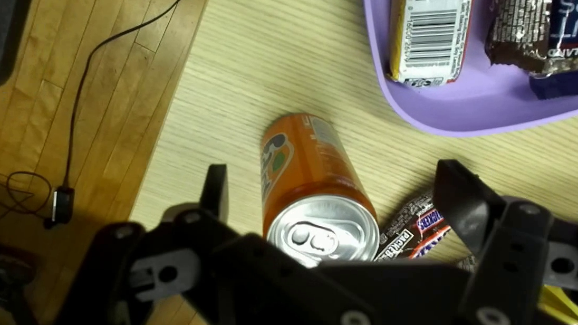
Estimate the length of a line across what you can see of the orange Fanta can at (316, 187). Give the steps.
True size ≈ 5.1 cm
Edges: (261, 194), (361, 183)
Size in pixels = sqrt((361 - 261)^2 + (194 - 183)^2) = 101 px
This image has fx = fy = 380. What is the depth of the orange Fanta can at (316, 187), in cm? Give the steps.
Distance = focal length * true size / size in pixels = 380 * 5.1 / 101 = 19.2 cm
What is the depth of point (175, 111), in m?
0.266
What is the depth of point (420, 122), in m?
0.239
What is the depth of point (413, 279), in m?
0.087
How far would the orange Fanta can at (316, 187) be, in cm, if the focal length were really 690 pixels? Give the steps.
Distance = focal length * true size / size in pixels = 690 * 5.1 / 101 = 34.8 cm
